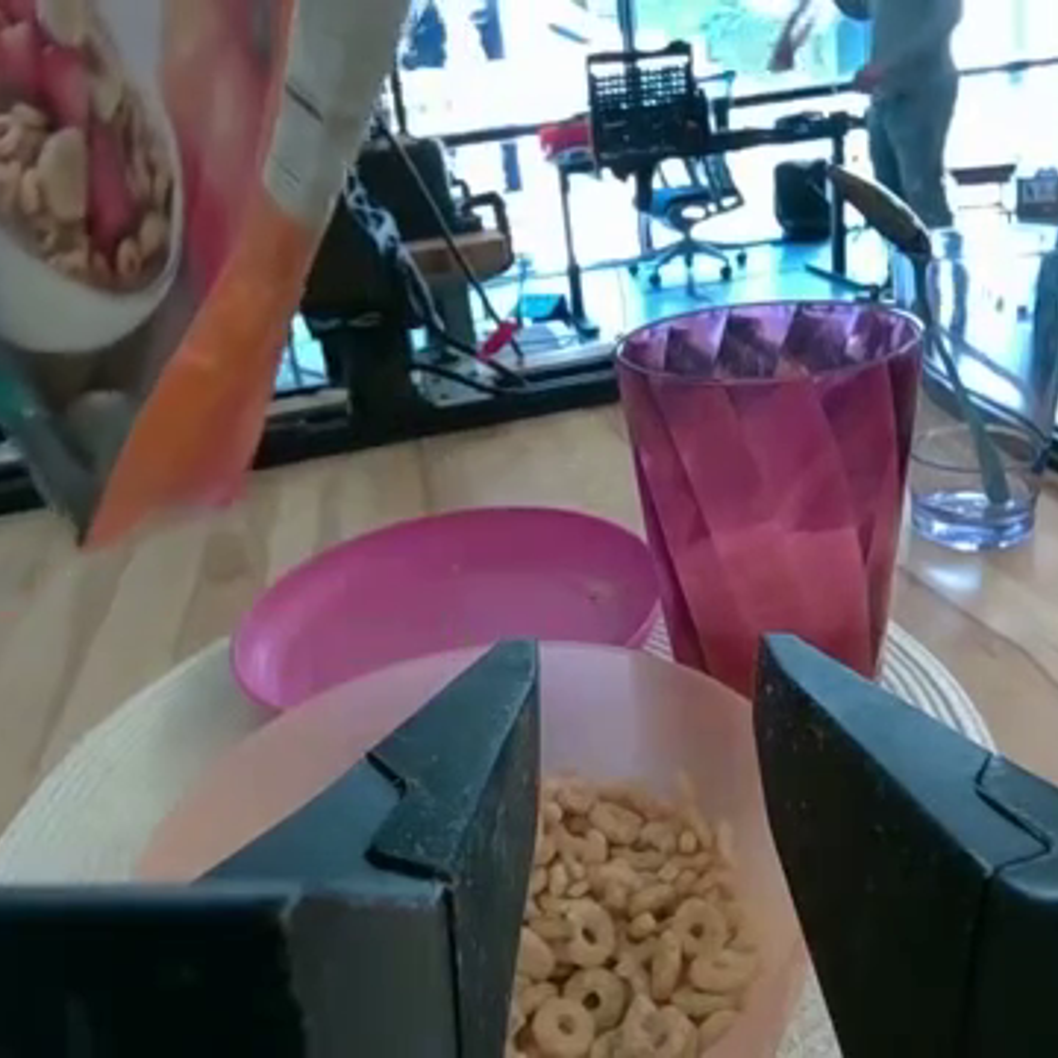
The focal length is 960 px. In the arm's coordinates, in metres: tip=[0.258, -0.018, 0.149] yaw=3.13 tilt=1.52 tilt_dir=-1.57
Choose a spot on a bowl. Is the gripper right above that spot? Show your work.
Bowl: at (645, 721)
Where the gripper would land: below the image
Gap right in the image ≈ -0.003 m
Gap up in the image ≈ 0.147 m
Image right, in the arm's axes = (cos(yaw), sin(yaw)) = (cos(3.13), sin(3.13)) = (-1.000, 0.012)
Image up, in the arm's axes = (-sin(yaw), cos(yaw)) = (-0.012, -1.000)
Move = gap right × image right + gap up × image up = -0.003 × (-1.000, 0.012) + 0.147 × (-0.012, -1.000) = (0.001, -0.147) m
Target = tip + move = (0.258, -0.018) + (0.001, -0.147) = (0.259, -0.165) m
Distance to move = √(0.001² + (-0.147)²) = 0.147 m
Lined up (within 0.02 m)? 0.147 ≥ 0.02, so no
